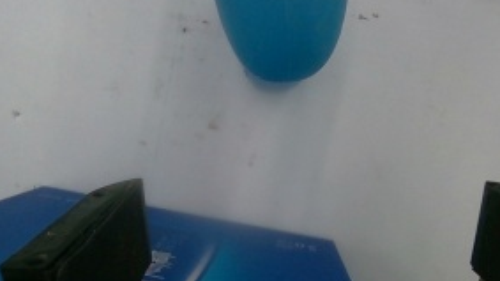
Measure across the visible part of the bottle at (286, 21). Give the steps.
Actual size ≈ 4.8 cm
Endpoints: (221, 21), (343, 21)
Size in pixels = 343 − 221 = 122 px
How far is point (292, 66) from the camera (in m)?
0.16
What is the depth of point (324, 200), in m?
0.33
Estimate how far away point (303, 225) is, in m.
0.33
